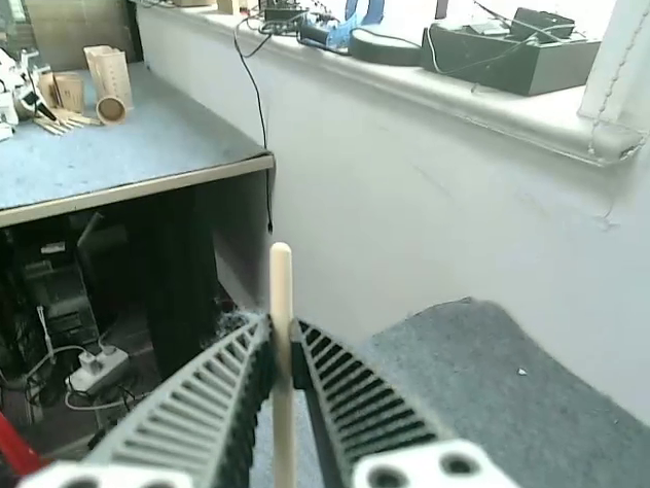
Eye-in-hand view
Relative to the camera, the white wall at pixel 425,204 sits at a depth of 69.4 cm.
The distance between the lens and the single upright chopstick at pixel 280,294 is 13.1 cm.
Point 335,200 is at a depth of 87.9 cm.
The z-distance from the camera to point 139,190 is 86.9 cm.
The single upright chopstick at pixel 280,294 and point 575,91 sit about 59.7 cm from each other.
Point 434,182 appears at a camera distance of 66.9 cm.
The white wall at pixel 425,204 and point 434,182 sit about 3.9 cm from each other.
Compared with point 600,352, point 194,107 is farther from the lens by 68.9 cm.
